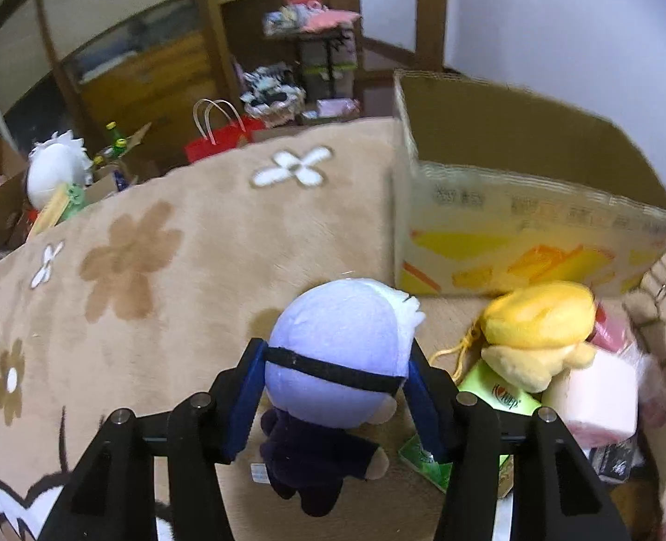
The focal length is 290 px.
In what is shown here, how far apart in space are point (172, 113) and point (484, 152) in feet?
4.246

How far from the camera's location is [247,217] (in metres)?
0.263

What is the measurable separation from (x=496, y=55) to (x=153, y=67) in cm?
187.8

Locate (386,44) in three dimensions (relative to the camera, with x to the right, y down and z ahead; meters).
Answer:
(0.362, -1.532, 1.480)

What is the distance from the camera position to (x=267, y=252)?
23.6 centimetres

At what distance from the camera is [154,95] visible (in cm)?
90.2

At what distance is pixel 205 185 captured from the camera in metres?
0.301

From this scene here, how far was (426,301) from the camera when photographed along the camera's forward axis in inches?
7.81

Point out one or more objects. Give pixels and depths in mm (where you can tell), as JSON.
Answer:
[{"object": "green packet", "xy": [498, 400], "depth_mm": 127}, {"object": "yellow plush", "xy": [537, 333], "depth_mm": 110}, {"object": "pink soft block", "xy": [592, 409]}, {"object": "red paper bag", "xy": [216, 138], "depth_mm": 684}, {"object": "open cardboard box", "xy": [514, 209], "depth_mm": 116}, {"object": "white plush", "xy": [56, 175]}]

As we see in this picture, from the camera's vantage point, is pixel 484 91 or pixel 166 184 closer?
pixel 484 91

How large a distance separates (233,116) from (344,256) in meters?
1.152

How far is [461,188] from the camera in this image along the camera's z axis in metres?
0.113

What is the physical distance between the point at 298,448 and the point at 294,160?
29.4 cm

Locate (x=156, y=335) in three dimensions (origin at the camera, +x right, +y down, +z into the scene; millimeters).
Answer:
(-143, 53, 197)

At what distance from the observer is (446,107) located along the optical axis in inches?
7.99

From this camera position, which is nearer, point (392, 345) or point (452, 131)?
point (392, 345)

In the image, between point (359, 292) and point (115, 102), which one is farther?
point (115, 102)

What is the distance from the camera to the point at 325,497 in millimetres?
87
